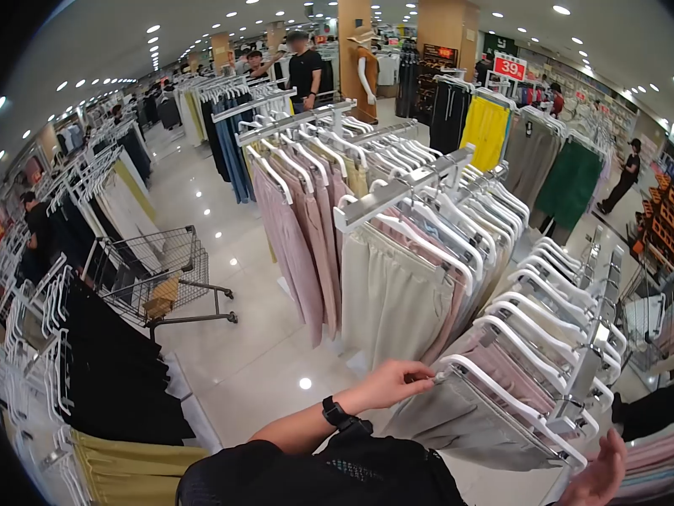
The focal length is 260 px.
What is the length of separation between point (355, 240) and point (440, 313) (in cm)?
26.6

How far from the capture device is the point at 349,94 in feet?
8.522

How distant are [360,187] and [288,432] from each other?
0.691 metres

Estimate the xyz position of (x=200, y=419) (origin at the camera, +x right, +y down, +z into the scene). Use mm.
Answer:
(-899, 1034, 1219)

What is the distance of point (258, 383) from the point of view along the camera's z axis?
64.17 inches

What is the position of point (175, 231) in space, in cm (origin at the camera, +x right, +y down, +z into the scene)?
(-103.9, -14.3, 142.4)

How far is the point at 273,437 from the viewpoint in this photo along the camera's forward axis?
352 mm

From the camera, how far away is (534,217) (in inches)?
65.44

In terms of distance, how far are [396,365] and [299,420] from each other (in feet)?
0.640

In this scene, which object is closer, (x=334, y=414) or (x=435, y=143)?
(x=334, y=414)

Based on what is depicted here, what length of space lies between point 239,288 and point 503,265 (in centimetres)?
180.7

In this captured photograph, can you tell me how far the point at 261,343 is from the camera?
173.4cm

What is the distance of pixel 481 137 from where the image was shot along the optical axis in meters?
1.583

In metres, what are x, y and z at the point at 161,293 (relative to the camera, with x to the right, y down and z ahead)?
(-1.007, 0.219, 1.218)

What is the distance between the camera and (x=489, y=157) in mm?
1652

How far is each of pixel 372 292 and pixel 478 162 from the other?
1.640m

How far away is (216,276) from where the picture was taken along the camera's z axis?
202.8cm

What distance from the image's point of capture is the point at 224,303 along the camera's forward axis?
182.7cm

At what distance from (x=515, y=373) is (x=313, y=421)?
0.373m
